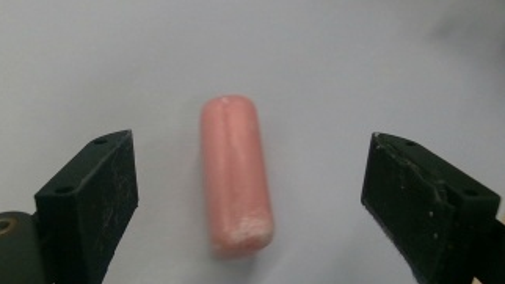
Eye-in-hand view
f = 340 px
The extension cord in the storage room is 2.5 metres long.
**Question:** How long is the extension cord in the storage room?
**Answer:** The extension cord is 2.5 metres long.

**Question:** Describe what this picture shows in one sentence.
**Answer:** A smooth pink rod-shaped object rests on a plain pale grey surface between the two black jaws of a gripper.

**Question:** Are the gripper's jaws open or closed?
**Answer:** The gripper's jaws are open.

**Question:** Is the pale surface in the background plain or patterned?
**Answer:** Plain, with no pattern

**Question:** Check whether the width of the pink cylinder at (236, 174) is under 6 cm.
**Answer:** yes

